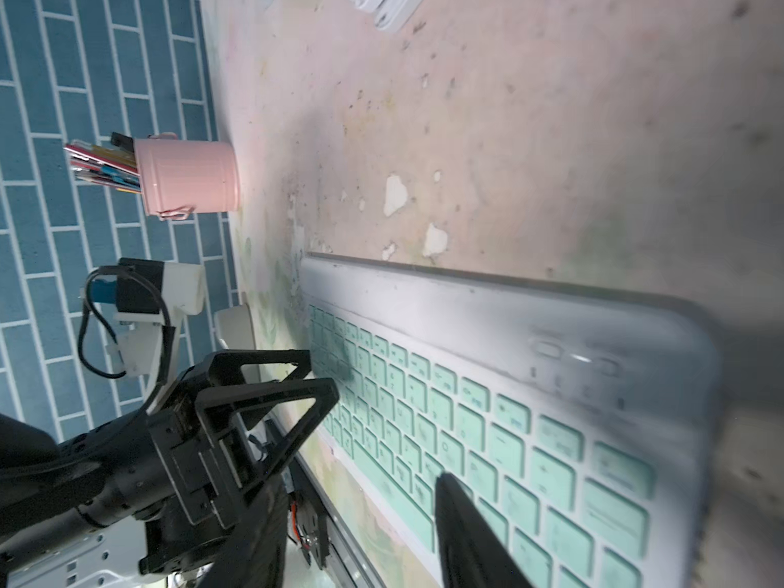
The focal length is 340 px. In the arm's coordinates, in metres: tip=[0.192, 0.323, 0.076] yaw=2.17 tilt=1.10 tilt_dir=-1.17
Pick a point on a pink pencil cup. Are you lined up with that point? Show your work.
Pink pencil cup: at (190, 178)
Going straight down, the gripper lands at: (516, 420)
Gap right in the image ≈ -0.430 m
Gap up in the image ≈ 0.080 m
Image right, in the arm's axes = (cos(yaw), sin(yaw)) = (cos(2.17), sin(2.17)) = (-0.564, 0.826)
Image up, in the arm's axes = (-sin(yaw), cos(yaw)) = (-0.826, -0.564)
Move = gap right * image right + gap up * image up = -0.430 * (-0.564, 0.826) + 0.080 * (-0.826, -0.564) = (0.176, -0.400) m
Target = tip + move = (0.192, 0.323) + (0.176, -0.400) = (0.368, -0.077) m
Length of the move = sqrt(0.176^2 + (-0.400)^2) = 0.437 m
Lined up (within 0.02 m)? 0.437 >= 0.02, so no
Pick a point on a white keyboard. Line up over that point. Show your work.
White keyboard: at (540, 393)
Going straight down, the gripper lands at: (516, 420)
Gap right in the image ≈ 0.007 m
Gap up in the image ≈ 0.015 m
Image right, in the arm's axes = (cos(yaw), sin(yaw)) = (cos(2.17), sin(2.17)) = (-0.564, 0.826)
Image up, in the arm's axes = (-sin(yaw), cos(yaw)) = (-0.826, -0.564)
Move = gap right * image right + gap up * image up = 0.007 * (-0.564, 0.826) + 0.015 * (-0.826, -0.564) = (-0.016, -0.003) m
Target = tip + move = (0.192, 0.323) + (-0.016, -0.003) = (0.176, 0.320) m
Length of the move = sqrt((-0.016)^2 + (-0.003)^2) = 0.016 m
Lined up to begin with (within 0.02 m)? 0.016 < 0.02, so yes
